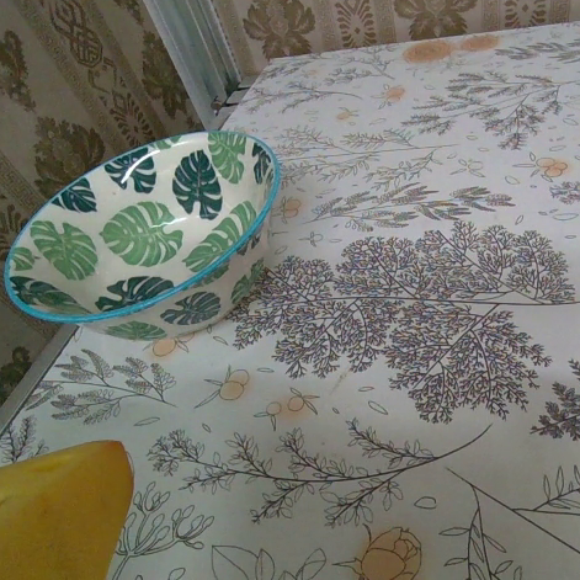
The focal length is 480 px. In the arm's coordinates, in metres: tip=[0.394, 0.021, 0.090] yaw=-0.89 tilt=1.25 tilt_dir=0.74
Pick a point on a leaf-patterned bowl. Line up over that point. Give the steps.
Leaf-patterned bowl: pixel (145, 229)
Going straight down, the gripper lands at: (412, 567)
Offset right in the picture ≈ -0.125 m
Offset up in the picture ≈ 0.158 m
Picture right, in the arm's axes = (cos(yaw), sin(yaw)) = (cos(-0.89), sin(-0.89)) = (0.629, -0.777)
Picture up, in the arm's axes = (-sin(yaw), cos(yaw)) = (0.777, 0.629)
Move = offset right × picture right + offset up × picture up = -0.125 × (0.629, -0.777) + 0.158 × (0.777, 0.629) = (0.044, 0.197) m
New position = tip + move = (0.394, 0.021) + (0.044, 0.197) = (0.438, 0.218) m
Length of the move = √(0.044² + 0.197²) = 0.202 m
Lined up already (within 0.02 m)? 0.202 ≥ 0.02, so no
